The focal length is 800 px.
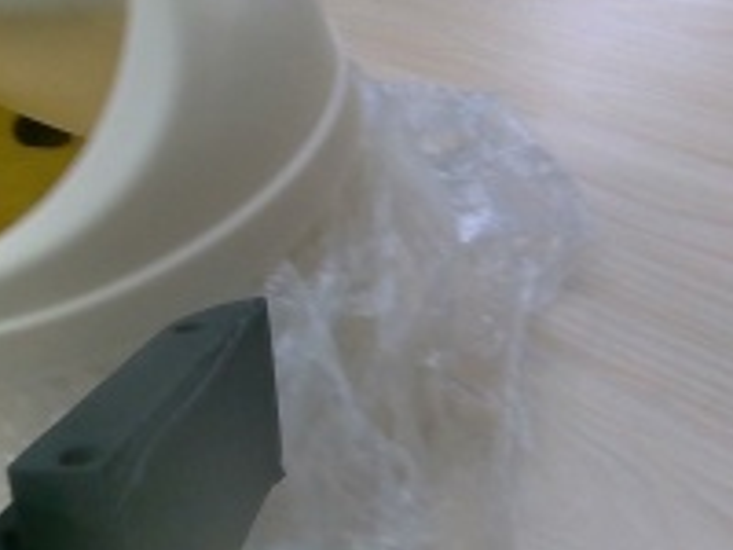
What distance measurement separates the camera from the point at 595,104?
1.190 feet

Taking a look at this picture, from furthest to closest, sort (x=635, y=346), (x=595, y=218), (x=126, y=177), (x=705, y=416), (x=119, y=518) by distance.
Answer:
(x=595, y=218) > (x=635, y=346) > (x=705, y=416) > (x=126, y=177) > (x=119, y=518)

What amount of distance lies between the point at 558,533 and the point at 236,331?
0.175 metres

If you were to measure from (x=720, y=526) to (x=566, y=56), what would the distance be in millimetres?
253

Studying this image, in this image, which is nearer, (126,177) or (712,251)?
(126,177)

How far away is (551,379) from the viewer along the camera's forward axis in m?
0.271

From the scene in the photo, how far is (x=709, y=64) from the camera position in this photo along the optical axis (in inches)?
14.36

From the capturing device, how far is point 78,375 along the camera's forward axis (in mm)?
154

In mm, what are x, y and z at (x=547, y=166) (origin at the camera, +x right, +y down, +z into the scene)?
(69, -41, 294)

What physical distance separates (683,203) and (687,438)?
0.109m

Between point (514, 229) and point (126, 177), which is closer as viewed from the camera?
point (126, 177)

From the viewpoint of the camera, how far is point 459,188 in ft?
0.876

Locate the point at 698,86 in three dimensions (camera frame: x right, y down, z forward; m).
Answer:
(0.156, -0.089, 0.356)

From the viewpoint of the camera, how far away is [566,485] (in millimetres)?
244

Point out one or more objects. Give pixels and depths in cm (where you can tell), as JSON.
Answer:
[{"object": "bin", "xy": [192, 159], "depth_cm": 14.9}, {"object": "bag", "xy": [412, 364]}]

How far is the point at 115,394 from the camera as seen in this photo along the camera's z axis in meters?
0.080

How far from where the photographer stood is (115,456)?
0.070 metres

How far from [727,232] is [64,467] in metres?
0.280
